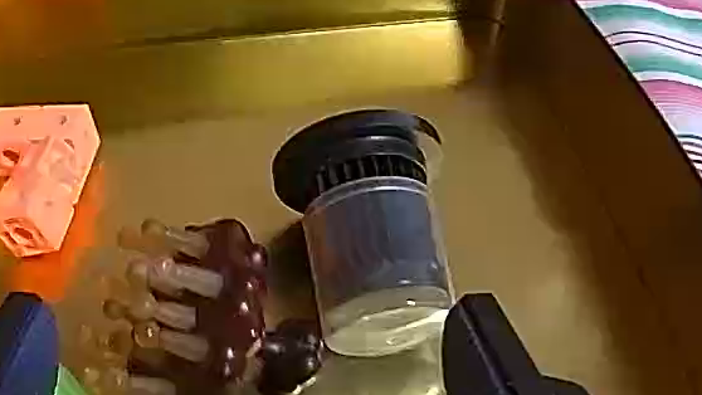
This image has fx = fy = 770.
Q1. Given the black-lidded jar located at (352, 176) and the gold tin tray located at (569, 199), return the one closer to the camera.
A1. black-lidded jar

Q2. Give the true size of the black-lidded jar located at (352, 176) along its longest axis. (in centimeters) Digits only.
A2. 7.6

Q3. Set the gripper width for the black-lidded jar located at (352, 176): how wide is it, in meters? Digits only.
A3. 0.041

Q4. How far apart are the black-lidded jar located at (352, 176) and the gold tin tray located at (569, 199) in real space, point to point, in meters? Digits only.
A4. 0.107

